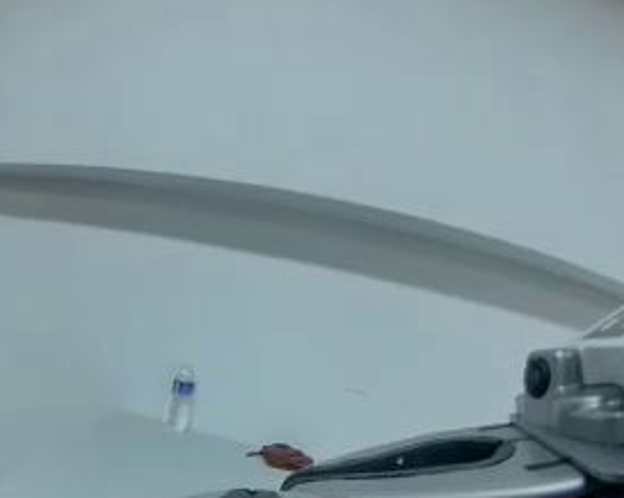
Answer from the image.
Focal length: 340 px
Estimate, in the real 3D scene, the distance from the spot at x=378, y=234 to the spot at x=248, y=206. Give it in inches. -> It comes to 14.7 in.
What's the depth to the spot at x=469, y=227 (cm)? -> The camera is 86.3 cm from the spot at x=469, y=227.
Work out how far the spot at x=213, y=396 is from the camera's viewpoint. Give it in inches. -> About 35.2 in from the camera.
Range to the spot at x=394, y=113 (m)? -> 0.909 m.
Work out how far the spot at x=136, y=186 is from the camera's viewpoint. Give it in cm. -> Its depth is about 97.2 cm.
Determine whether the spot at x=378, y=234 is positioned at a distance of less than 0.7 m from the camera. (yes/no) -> no
